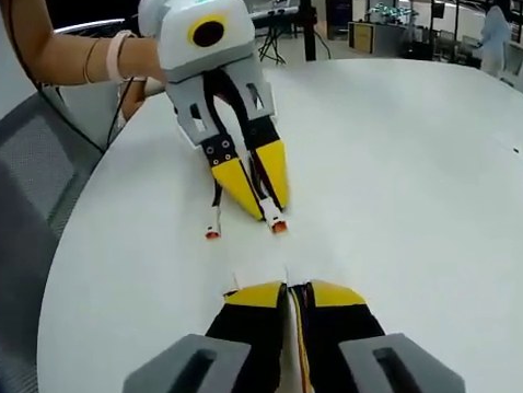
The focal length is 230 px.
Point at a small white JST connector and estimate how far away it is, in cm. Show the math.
Position in the image: (276, 221)
Endpoints: (264, 198), (281, 231)
Size in pixels = sqrt((281 - 264)**2 + (231 - 198)**2) = 37 px
True size ~ 2.7 cm
Depth = focal length * true size / size in pixels = 230 * 2.7 / 37 = 16.8 cm
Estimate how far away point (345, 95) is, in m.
0.344
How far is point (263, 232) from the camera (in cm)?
15.8
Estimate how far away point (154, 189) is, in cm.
20.3
